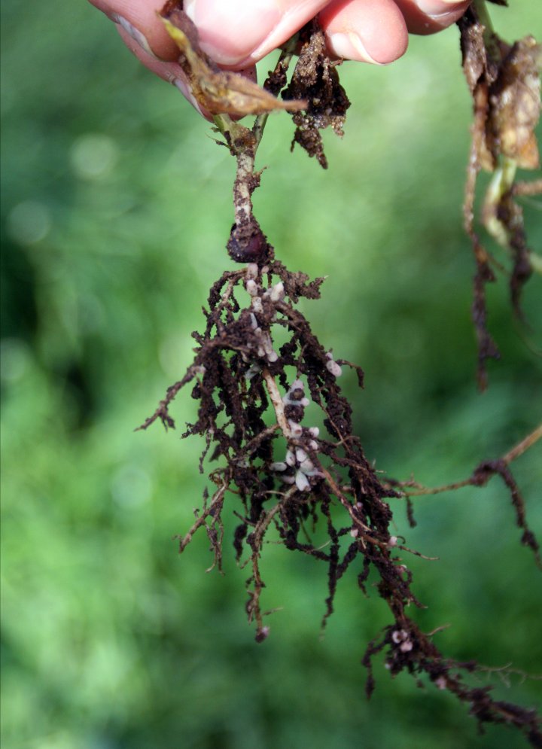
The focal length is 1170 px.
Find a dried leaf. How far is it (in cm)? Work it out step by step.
Pixel: (215, 79)
Endpoints: (161, 16), (260, 114)
Apparent span = sqrt((260 - 161)**2 + (114 - 16)**2) = 139 px
Physical span ~ 2.9 cm
Distance from the camera = focal length * physical span / apparent span = 1170 * 2.9 / 139 = 24.4 cm
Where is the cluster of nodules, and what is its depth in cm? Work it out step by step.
Pixel: (296, 452)
Endpoints: (296, 379), (299, 491)
Apparent span = sqrt((299 - 296)**2 + (491 - 379)**2) = 112 px
Physical span ~ 2.4 cm
Distance from the camera = focal length * physical span / apparent span = 1170 * 2.4 / 112 = 25.1 cm
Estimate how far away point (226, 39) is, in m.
0.25
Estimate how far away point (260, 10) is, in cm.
24.8
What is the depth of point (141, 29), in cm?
25.9
